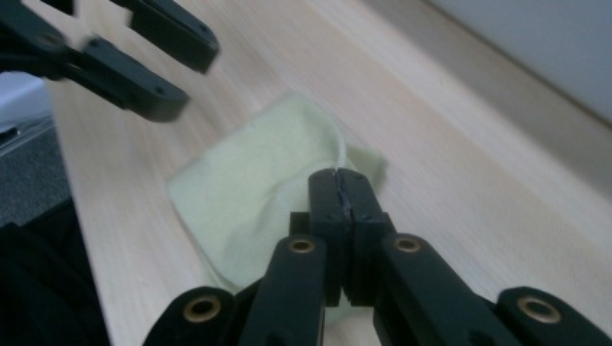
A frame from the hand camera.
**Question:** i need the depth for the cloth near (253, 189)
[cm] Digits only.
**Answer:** 13.8

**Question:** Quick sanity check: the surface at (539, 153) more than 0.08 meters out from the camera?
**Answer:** yes

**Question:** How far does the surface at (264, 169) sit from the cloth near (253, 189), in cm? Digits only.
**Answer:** 1.1

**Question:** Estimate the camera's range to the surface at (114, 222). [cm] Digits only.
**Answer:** 16.6

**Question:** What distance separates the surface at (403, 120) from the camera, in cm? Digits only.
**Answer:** 16.9

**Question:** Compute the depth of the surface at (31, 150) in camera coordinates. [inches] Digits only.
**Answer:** 42.1

